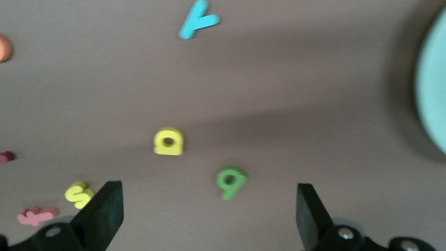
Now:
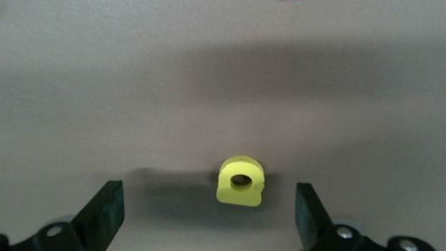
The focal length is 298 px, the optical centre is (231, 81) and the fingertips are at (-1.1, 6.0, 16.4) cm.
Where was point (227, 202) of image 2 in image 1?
[162, 153]
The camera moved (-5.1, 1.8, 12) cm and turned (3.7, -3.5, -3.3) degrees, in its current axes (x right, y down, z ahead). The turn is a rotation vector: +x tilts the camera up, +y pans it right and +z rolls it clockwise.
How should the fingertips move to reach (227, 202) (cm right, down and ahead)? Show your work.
In image 1: (162, 153)
Lens distortion: small
Corrected for the turn = (162, 153) rotated by (-3.7, 3.5, 3.3) degrees = (175, 169)
Parallax in x = 175 - 227 = -52 px
Pixels from centre = 175 - 231 = -56 px
Depth = (focal length * move right - pixels from centre * move ahead) / parallax = (298 * (-5.1) - (-56) * 12) / (-52) = (-1519.8 - (-672)) / (-52) = -847.8 / (-52) = 16.3 cm
Right of the camera = (x - centre x) * depth / focal length = (227 - 231) * 16.3 / 298 = -0.2 cm
Down from the camera = (y - centre y) * depth / focal length = (202 - 81) * 16.3 / 298 = 6.6 cm
Offset = (right, down, depth) - fingertips = (-0.2, 6.6, 16.3) - (-1.1, 6.0, 16.4) = (0.9, 0.6, -0.1) cm
Is that point where the fingertips would close? yes
